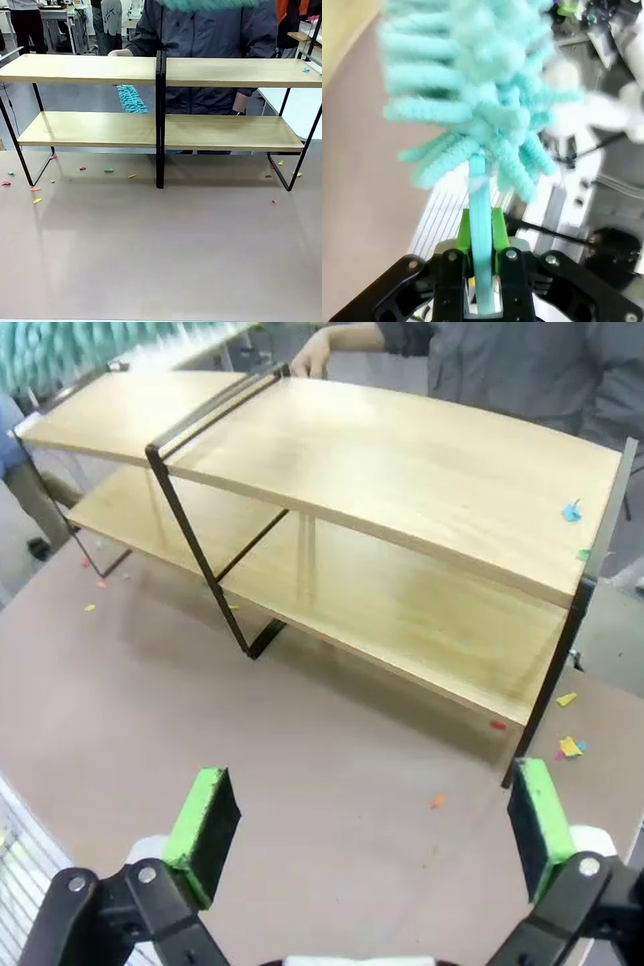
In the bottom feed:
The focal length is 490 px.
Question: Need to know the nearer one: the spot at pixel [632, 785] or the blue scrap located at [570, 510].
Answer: It's the blue scrap located at [570, 510].

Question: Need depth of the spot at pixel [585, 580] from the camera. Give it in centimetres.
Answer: The depth is 26.9cm.

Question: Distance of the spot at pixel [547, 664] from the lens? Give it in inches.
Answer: Approximately 17.7in.

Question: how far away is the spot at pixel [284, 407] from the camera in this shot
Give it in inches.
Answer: It's 18.8in away.

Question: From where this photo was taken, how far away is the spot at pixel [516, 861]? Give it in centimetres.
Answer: The spot at pixel [516, 861] sits about 48.6cm away.

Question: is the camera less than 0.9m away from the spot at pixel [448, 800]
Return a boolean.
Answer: True

